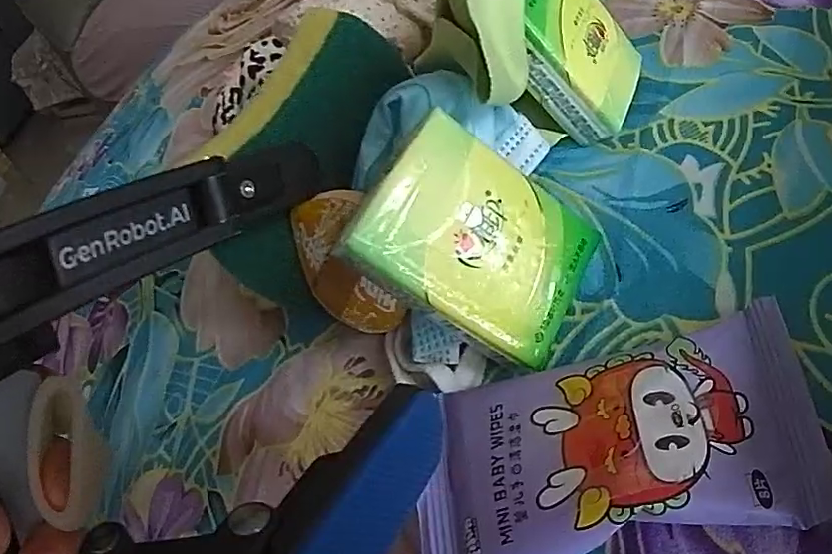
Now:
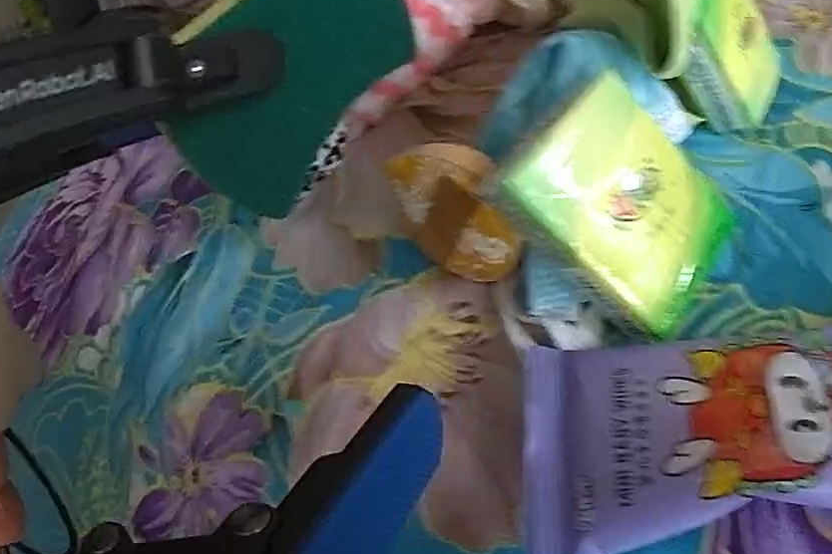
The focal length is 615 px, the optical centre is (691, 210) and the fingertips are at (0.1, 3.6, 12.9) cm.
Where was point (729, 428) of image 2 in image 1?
[598, 454]
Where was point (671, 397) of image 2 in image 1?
[543, 428]
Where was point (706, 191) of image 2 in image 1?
[558, 212]
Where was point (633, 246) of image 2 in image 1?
[487, 282]
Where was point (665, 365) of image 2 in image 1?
[538, 395]
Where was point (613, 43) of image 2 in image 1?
[450, 76]
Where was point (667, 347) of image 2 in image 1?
[542, 376]
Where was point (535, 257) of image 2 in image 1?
[411, 303]
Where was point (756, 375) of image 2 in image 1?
[622, 395]
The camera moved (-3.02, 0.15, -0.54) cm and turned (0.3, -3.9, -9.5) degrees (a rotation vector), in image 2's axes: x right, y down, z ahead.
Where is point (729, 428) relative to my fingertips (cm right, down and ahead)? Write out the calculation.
Same point in image 1: (598, 454)
Lens distortion: too large to triangulate
Estimated depth ~ 13.7 cm
Right of the camera ~ 0.9 cm
Down from the camera ~ 5.1 cm
From the fingertips = (right, down, depth) - fingertips = (0.9, 5.1, 13.7) - (0.1, 3.6, 12.9) = (0.8, 1.5, 0.8) cm
If I closed now, would that point be between the fingertips? maybe
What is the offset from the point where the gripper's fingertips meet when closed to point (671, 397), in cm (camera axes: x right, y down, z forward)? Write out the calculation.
Same point in image 1: (543, 428)
Lens distortion: too large to triangulate
Estimated depth ~ 14.8 cm
Right of the camera = (x - centre x) * depth / focal length = (671 - 691) * 14.8 / 615 = -0.5 cm
Down from the camera = (y - centre y) * depth / focal length = (397 - 210) * 14.8 / 615 = 4.5 cm
From the fingertips = (right, down, depth) - fingertips = (-0.5, 4.5, 14.8) - (0.1, 3.6, 12.9) = (-0.6, 0.9, 1.9) cm
If I closed now, would that point be between the fingertips? no
